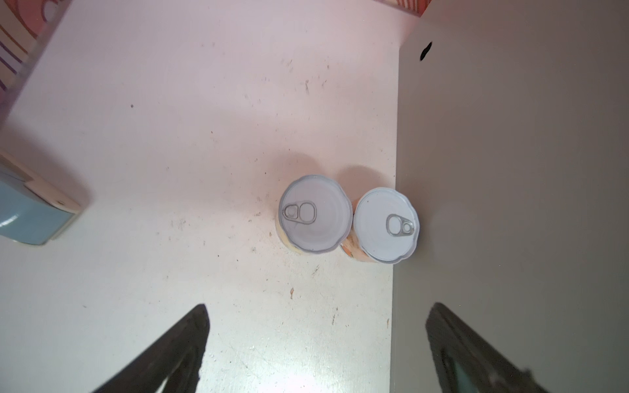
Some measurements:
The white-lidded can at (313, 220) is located 0.12 m from the end effector's fingertips.
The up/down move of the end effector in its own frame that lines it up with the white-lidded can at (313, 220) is 0.03 m down.
